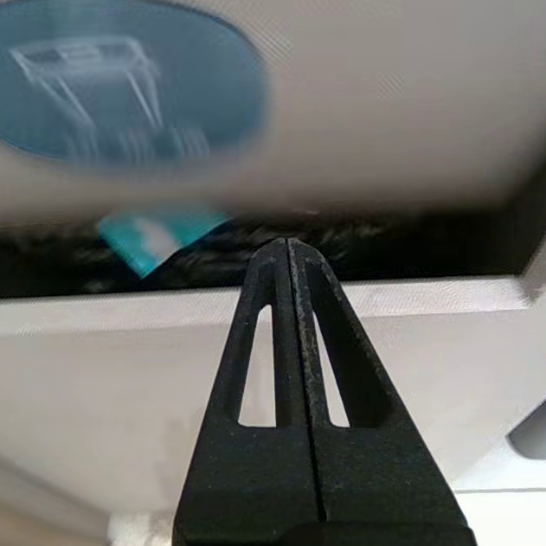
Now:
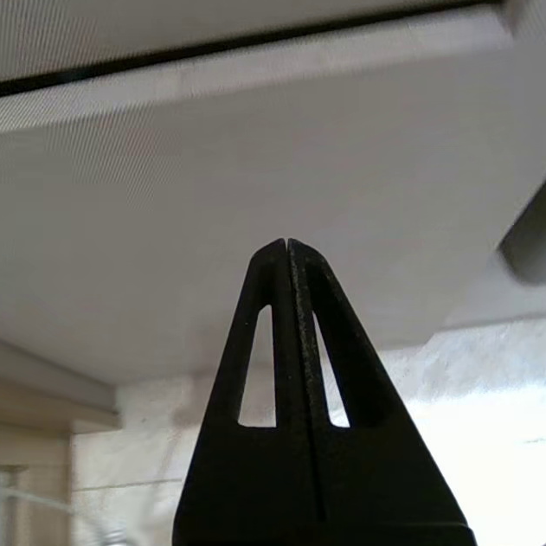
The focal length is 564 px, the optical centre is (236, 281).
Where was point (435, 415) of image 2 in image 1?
out of view
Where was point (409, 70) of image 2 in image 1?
[443, 319]
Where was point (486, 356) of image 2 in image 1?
[487, 527]
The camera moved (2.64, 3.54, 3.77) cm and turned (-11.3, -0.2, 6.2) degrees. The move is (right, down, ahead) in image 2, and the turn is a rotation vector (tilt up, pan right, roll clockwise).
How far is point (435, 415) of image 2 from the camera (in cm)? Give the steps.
Match in image 1: out of view, so can't triangulate
Depth by eye ≈ 69.1 cm
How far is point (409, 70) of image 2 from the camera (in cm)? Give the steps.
Match in image 1: (443, 319)
Lens distortion: small
With the camera's turn undone = (443, 319) rotated by (11.3, 0.2, -6.2) degrees = (444, 184)
Shift in y = 184 − 70 = 114 px
Pixels from centre = 184 − 281 = -97 px
Depth = (focal length × move down − pixels from centre × move ahead) ÷ shift = (564 × 3.54 − (-97) × 3.77) ÷ 114 = (1996.56 − (-365.69)) ÷ 114 = 2362.25 ÷ 114 = 20.7 cm
